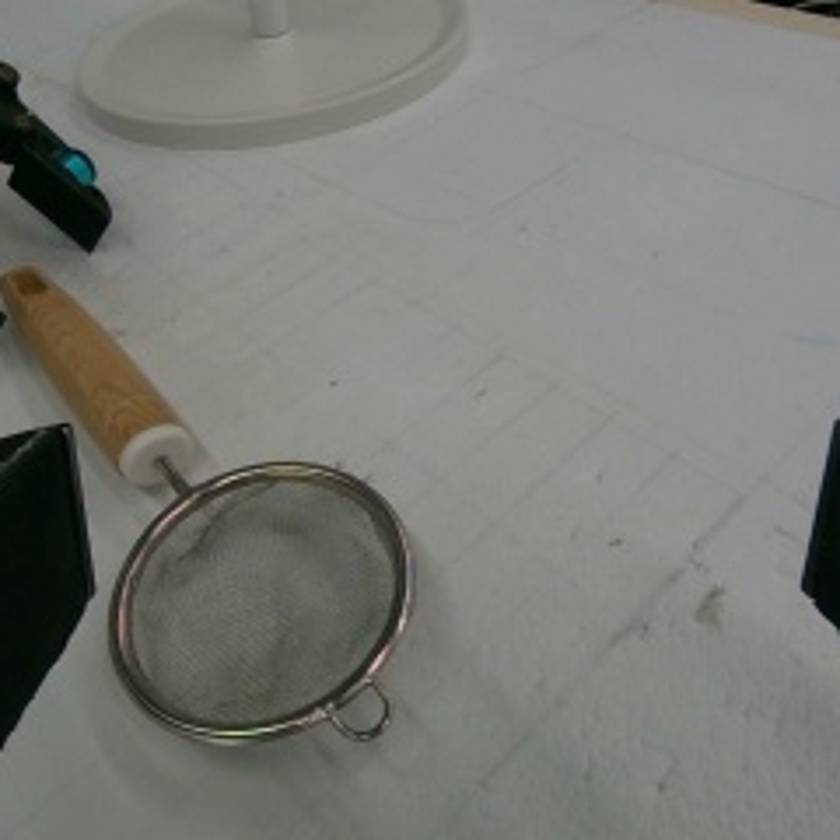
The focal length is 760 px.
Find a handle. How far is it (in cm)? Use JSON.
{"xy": [131, 418], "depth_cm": 20.1}
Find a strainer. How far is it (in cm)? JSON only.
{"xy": [264, 596], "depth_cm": 18.3}
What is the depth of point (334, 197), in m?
0.303
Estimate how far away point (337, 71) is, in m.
0.358
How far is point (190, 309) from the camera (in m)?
0.264
